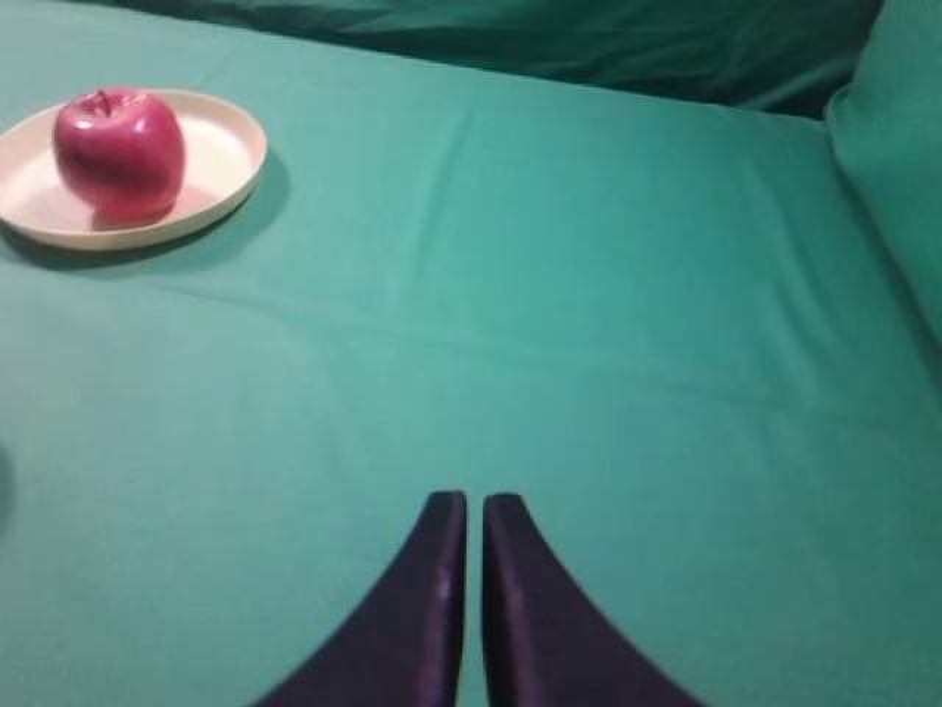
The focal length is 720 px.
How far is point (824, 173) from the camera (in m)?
0.58
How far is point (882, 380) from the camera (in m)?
0.42
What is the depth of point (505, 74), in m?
0.68
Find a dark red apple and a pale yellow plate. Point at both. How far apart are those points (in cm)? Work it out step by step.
Dark red apple: at (119, 148), depth ≈ 43.6 cm
Pale yellow plate: at (227, 146), depth ≈ 54.9 cm
Offset across the image ≈ 4.1 cm
Depth offset = 54.9 - 43.6 = 11.3 cm
Distance = √(offset across the image² + depth offset²) = √(4.1² + 11.3²) = 12.0 cm
